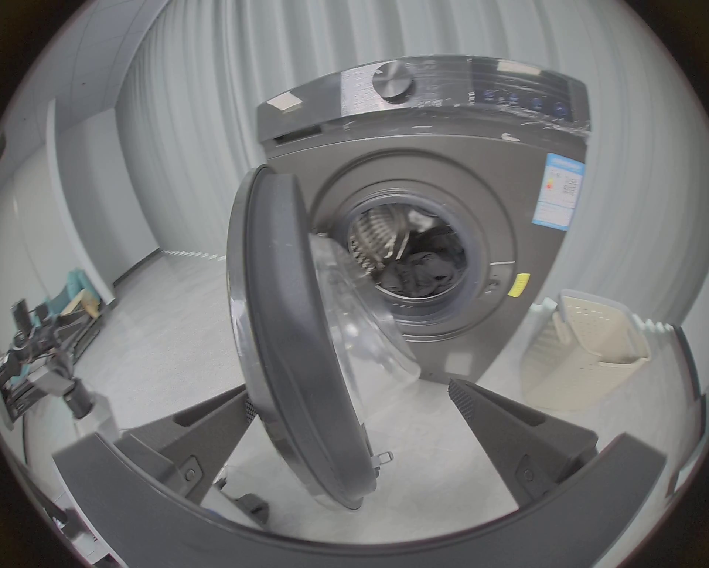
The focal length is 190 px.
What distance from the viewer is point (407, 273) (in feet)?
1.84

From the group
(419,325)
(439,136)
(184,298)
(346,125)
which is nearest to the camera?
(439,136)

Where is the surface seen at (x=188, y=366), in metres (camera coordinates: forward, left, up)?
(0.754, 0.864, -0.429)

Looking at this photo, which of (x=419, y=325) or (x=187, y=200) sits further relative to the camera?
(x=187, y=200)

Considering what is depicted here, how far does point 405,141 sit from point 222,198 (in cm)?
147.2

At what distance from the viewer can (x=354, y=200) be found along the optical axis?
34.7 centimetres

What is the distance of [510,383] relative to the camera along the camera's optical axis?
0.55m

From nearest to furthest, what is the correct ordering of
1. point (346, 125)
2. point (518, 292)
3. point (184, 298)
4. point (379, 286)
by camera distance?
point (346, 125) < point (518, 292) < point (379, 286) < point (184, 298)

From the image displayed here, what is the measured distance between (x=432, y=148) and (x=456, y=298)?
30.0 cm

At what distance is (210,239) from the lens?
1.54 meters

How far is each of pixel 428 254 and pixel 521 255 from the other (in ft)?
1.09

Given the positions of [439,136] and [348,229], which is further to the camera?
[348,229]

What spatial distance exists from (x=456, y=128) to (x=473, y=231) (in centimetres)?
16.5

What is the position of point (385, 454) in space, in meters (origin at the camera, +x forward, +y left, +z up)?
(0.456, -0.094, -0.517)

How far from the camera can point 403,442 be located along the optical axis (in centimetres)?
47.8

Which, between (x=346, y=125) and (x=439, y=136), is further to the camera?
(x=346, y=125)

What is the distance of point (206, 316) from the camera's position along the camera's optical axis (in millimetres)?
1044

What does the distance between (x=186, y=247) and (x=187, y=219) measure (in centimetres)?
54.7

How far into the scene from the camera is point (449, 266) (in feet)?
1.68

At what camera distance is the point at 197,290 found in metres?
1.31

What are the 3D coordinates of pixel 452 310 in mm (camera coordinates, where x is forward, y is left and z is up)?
(406, -223, -60)

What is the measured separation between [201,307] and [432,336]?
4.733ft

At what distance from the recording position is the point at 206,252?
1713 millimetres
